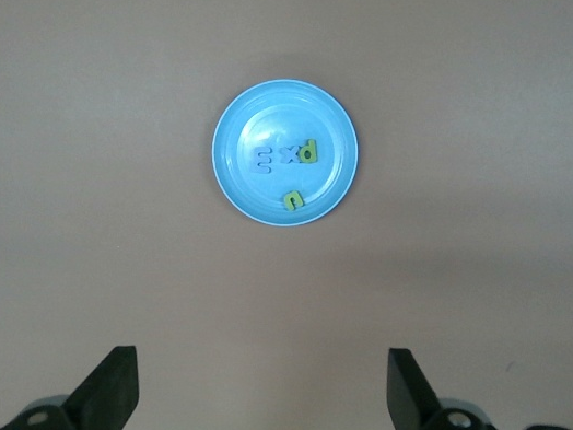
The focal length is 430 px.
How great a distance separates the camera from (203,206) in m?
0.617

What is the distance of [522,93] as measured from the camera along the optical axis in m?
0.583

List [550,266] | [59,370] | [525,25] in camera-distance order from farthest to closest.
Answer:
[59,370] > [550,266] > [525,25]

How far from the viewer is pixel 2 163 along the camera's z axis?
61.3 cm

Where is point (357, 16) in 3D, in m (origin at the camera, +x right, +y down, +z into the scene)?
(0.096, -0.269, 0.571)

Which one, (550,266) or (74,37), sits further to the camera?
(550,266)

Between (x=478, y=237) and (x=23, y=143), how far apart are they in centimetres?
67.4

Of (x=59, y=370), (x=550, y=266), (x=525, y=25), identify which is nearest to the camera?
(x=525, y=25)

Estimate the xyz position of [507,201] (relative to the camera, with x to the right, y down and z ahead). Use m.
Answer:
(0.320, -0.019, 0.607)

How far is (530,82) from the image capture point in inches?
22.83

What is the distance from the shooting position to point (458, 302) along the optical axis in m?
0.632

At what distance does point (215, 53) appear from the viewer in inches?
22.93

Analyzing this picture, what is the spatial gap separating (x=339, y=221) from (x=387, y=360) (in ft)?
0.754

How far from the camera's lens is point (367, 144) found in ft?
1.964

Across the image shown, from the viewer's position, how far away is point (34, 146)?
1.995 ft

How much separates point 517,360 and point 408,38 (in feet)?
1.659

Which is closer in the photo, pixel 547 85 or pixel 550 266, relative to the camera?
pixel 547 85

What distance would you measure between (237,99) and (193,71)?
0.080m

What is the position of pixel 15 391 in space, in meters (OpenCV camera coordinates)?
(-0.430, 0.280, 0.671)

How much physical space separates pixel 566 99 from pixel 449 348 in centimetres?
39.7

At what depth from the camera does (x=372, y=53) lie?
1.897 ft

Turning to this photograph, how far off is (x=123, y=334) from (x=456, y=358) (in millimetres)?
513
